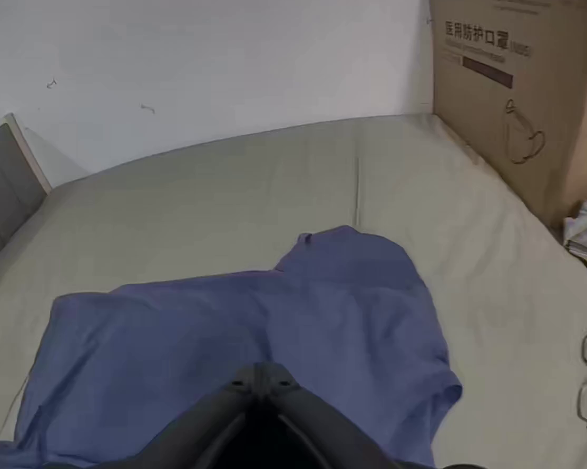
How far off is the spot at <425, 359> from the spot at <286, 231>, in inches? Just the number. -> 12.1
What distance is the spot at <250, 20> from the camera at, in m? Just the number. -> 0.705
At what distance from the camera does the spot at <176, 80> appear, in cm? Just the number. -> 80.2
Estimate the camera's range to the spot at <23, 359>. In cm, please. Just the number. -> 35.2
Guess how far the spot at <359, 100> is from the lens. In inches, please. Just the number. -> 34.5
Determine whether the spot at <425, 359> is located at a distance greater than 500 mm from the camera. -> no
